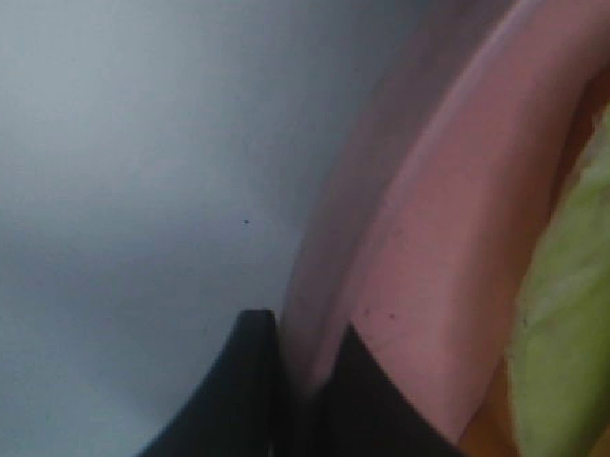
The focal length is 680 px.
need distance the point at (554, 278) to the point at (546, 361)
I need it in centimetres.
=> 1.5cm
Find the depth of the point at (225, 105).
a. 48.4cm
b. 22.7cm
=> b
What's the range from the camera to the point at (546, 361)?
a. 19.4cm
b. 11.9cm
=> b
